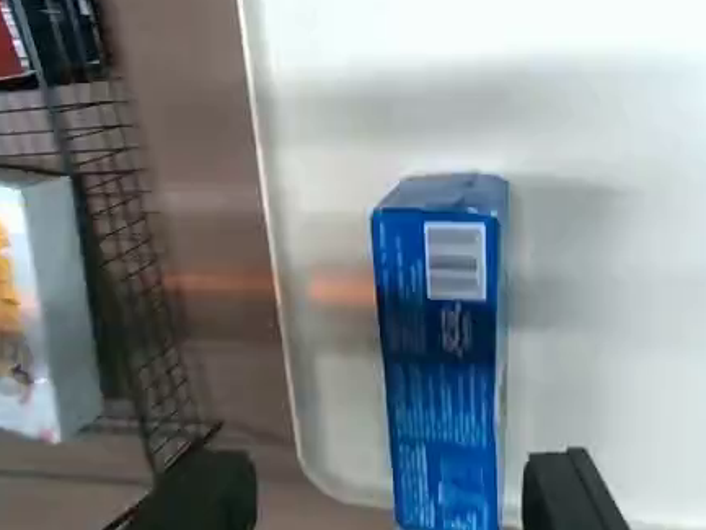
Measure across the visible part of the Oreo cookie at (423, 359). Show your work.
Real size ~ 5.2 cm
Edges: (382, 359), (498, 361)
Size in pixels = sqrt((498 - 382)**2 + (361 - 359)**2) = 116 px
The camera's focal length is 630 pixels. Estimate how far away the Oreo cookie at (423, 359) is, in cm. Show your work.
Depth = focal length * real size / size in pixels = 630 * 5.2 / 116 = 28.2 cm
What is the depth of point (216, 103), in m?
0.33
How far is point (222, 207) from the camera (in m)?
0.35
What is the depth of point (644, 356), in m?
0.33
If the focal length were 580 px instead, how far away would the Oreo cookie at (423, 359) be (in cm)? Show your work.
Depth = focal length * real size / size in pixels = 580 * 5.2 / 116 = 26.0 cm
